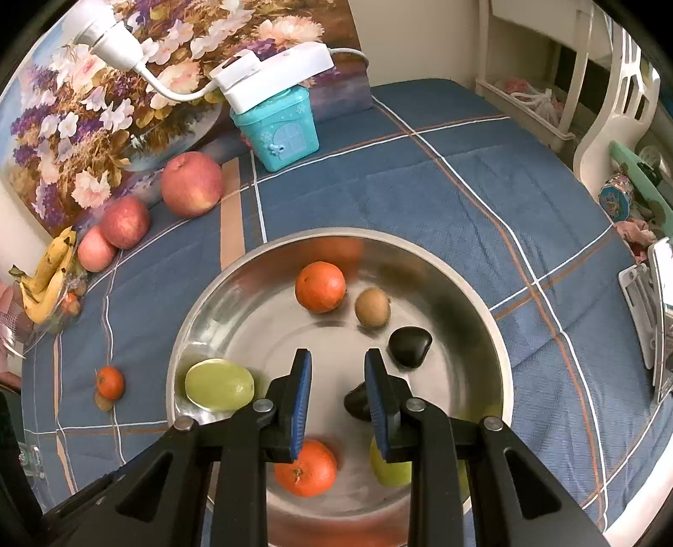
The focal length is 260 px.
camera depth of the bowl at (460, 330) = 15 centimeters
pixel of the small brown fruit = (372, 308)
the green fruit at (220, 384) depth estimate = 15 centimeters
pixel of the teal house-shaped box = (276, 129)
